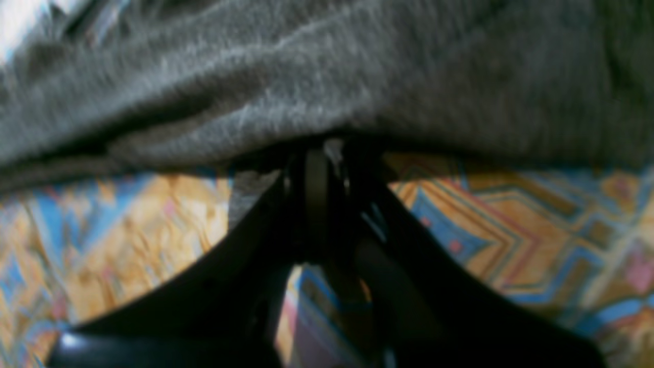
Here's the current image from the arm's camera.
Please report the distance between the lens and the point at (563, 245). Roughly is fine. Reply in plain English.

Estimated at 0.09 m.

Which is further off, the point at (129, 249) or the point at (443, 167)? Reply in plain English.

The point at (129, 249).

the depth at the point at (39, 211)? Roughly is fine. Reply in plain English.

That's 0.16 m.

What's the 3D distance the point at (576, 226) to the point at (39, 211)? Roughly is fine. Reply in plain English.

Somewhere around 0.25 m.

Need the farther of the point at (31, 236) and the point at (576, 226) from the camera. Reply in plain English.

The point at (31, 236) lies farther out.

